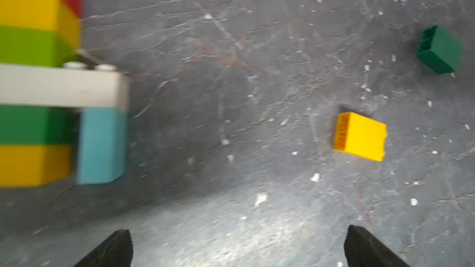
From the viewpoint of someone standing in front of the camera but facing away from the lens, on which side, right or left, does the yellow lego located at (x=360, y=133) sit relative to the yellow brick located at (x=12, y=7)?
right
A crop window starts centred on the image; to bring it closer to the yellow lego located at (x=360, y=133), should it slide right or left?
right
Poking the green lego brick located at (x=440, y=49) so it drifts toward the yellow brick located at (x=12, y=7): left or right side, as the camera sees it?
right
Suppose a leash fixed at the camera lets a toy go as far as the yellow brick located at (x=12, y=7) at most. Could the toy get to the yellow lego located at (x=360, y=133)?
no
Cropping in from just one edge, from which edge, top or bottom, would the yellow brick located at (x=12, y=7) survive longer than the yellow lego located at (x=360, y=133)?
bottom
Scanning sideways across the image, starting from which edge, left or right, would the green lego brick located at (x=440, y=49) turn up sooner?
right
